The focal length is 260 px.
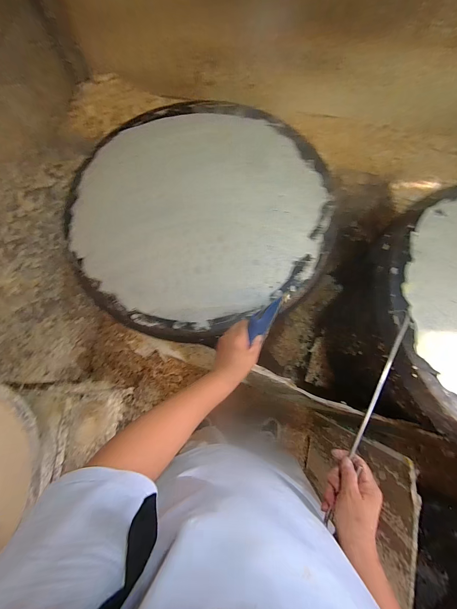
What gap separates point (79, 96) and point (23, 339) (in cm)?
75.4

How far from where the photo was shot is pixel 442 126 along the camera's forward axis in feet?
2.350

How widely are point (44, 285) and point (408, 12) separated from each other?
3.849 feet

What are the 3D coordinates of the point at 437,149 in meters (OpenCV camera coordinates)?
(0.607, -0.450, 0.745)

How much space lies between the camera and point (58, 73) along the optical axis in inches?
28.16

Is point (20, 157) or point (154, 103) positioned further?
point (154, 103)

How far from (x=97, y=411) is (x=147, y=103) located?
1051 mm

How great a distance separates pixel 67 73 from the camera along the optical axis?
0.736m

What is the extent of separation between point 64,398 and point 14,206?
526mm

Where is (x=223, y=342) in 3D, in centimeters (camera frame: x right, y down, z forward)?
(-0.8, 6.5, 43.6)

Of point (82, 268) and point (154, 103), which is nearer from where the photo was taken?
point (82, 268)

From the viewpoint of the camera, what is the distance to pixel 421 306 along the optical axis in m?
0.504

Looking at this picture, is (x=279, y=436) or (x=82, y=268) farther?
(x=279, y=436)

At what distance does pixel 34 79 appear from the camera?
0.668 metres

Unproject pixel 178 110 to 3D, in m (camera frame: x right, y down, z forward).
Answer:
(-0.130, -0.505, 0.666)

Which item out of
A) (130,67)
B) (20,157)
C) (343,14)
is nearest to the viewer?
(343,14)

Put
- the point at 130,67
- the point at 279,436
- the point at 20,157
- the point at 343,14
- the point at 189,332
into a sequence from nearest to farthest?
the point at 189,332, the point at 343,14, the point at 20,157, the point at 130,67, the point at 279,436

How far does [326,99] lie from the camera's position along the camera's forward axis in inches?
29.51

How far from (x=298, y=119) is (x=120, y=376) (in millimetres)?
1182

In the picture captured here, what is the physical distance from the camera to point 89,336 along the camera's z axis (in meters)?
1.101

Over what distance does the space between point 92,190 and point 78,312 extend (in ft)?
1.915

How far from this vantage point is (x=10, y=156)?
649 millimetres

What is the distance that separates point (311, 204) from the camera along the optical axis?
1.897 ft
